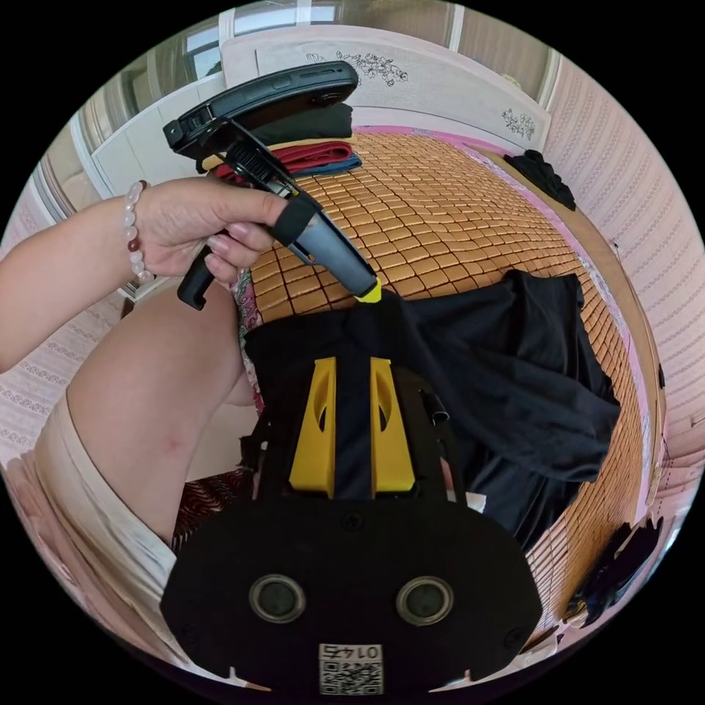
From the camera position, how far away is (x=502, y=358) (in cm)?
21.0

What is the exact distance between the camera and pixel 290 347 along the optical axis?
0.675 feet

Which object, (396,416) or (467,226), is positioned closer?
(396,416)

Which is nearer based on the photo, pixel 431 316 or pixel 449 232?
pixel 431 316

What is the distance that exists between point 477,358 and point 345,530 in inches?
9.11

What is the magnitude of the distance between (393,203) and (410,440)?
37.7 centimetres

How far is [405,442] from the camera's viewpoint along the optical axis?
0.232ft

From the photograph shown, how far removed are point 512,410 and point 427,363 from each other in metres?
0.12

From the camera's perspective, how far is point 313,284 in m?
0.23

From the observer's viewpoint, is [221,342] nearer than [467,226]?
Yes

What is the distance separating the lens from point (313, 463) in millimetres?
64

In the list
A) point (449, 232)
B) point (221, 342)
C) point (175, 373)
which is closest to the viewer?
point (175, 373)

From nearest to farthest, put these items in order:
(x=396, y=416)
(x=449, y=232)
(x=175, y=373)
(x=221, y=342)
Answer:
(x=396, y=416), (x=175, y=373), (x=221, y=342), (x=449, y=232)

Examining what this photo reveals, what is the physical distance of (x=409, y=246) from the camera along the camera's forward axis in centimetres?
26.4

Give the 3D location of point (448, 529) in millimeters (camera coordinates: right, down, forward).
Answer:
(25, 44, 40)

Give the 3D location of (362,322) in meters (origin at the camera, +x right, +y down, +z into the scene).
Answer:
(0.008, -0.039, 0.215)

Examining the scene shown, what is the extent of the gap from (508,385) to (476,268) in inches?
7.03

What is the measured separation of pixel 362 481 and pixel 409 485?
0.474 ft

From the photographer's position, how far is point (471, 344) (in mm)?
219

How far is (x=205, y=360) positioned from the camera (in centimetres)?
20.2

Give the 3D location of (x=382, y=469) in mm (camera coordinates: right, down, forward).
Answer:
(9, 36, 62)

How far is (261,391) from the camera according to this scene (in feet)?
0.70
